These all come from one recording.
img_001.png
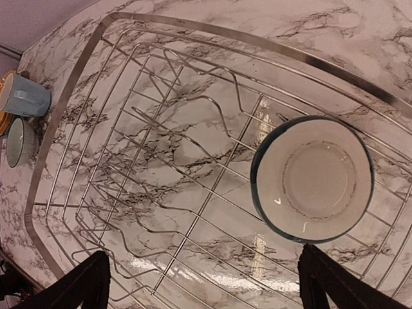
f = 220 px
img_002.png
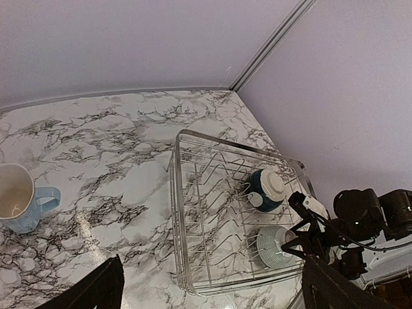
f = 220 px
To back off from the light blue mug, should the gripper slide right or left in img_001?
right
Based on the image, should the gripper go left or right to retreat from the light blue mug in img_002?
right
